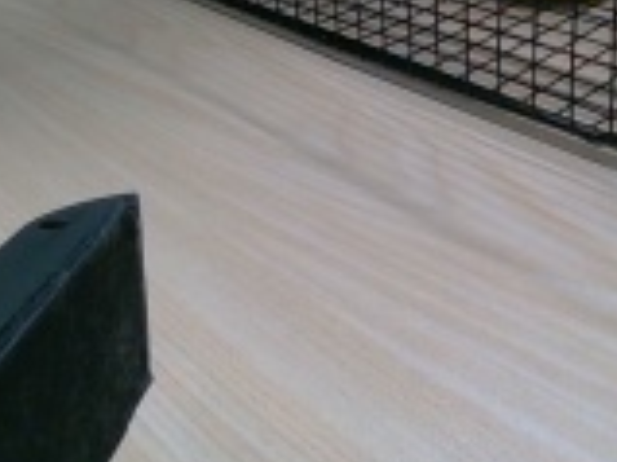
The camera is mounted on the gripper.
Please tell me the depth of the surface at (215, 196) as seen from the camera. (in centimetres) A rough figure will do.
About 25cm.
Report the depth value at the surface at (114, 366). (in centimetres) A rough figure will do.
About 9cm.
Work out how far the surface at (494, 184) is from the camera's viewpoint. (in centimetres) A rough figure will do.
About 24cm.
